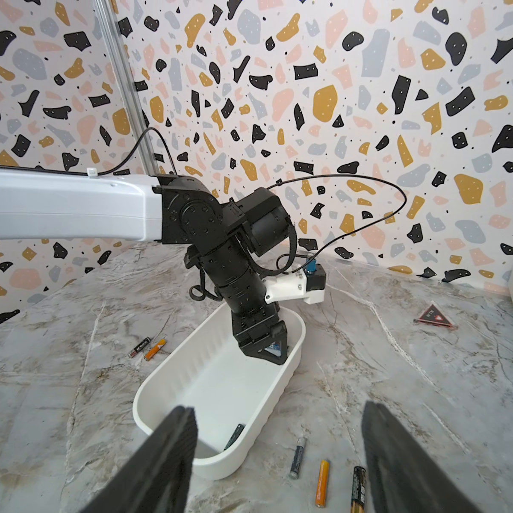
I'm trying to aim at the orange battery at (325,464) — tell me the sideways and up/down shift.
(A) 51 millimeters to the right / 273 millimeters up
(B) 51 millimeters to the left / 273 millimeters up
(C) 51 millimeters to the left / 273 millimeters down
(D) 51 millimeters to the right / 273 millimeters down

D

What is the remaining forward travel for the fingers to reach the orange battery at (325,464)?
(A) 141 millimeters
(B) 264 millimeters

A

